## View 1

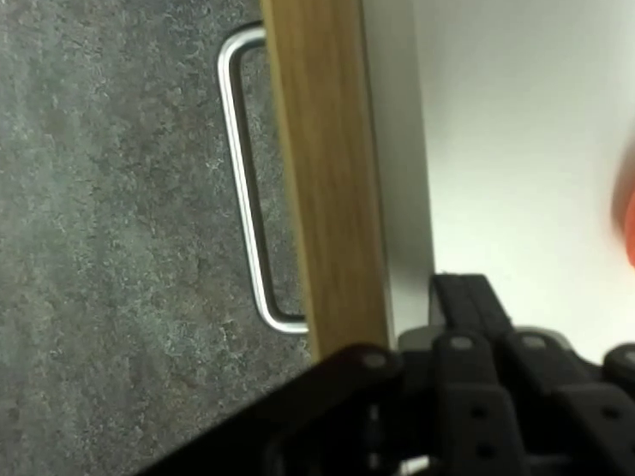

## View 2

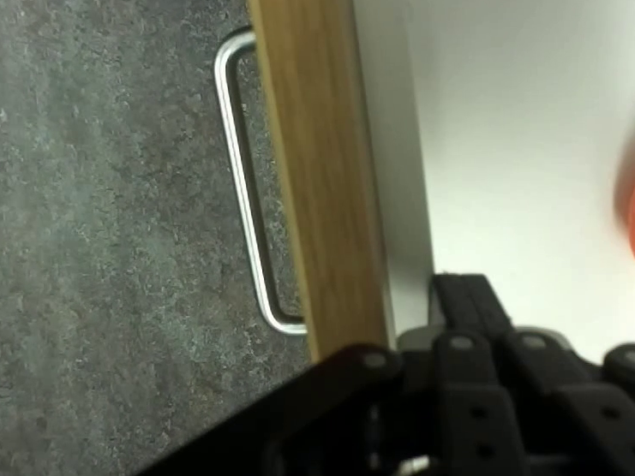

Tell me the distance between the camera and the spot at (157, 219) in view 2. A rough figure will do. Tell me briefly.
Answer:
The camera is 107cm from the spot at (157, 219) in view 2.
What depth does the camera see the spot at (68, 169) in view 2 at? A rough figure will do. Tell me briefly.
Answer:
Depth: 105cm.
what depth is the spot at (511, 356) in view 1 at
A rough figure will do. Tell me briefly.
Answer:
12cm or so.
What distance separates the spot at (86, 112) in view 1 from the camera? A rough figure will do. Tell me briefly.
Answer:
The camera is 102cm from the spot at (86, 112) in view 1.
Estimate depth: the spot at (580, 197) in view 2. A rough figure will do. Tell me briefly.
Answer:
The spot at (580, 197) in view 2 sits about 24cm away.
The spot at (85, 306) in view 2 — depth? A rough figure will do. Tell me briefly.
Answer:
It's roughly 114cm from the lens.
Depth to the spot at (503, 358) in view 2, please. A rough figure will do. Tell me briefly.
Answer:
12cm or so.
